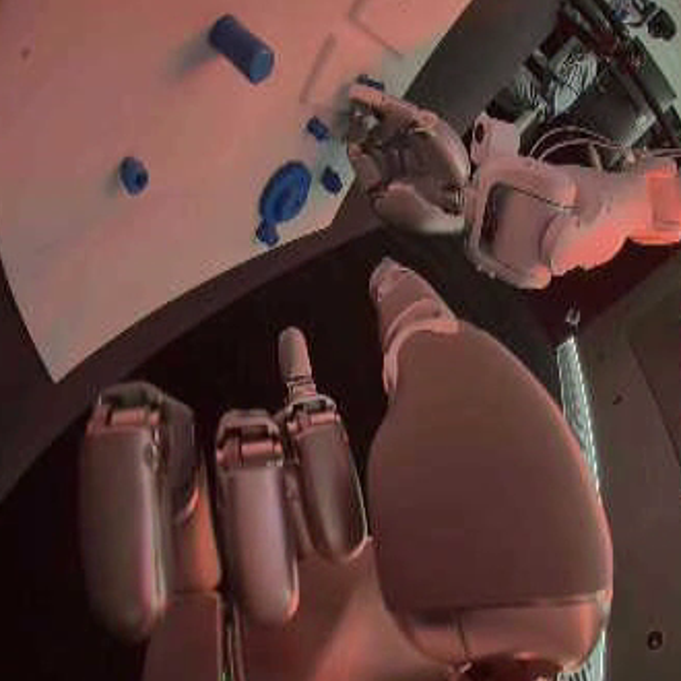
point (135, 254) further than 91 mm from cam
A) No B) Yes
-> B) Yes
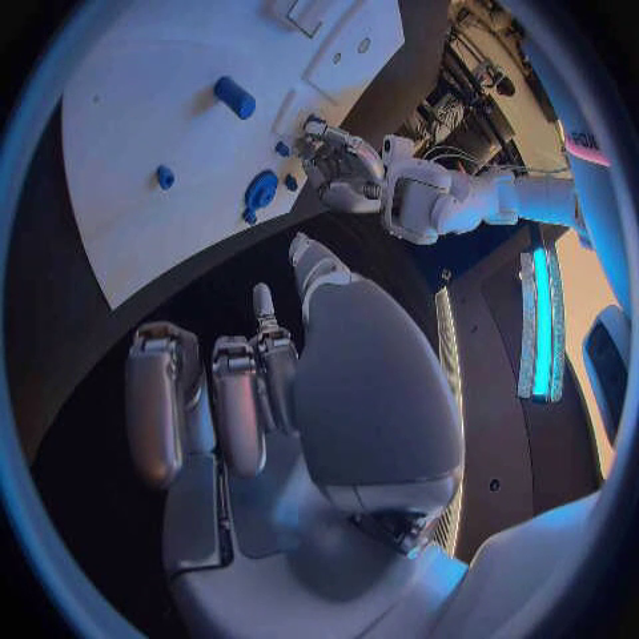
point (424, 258) further than 1000 mm from cam
A) No B) Yes
-> B) Yes
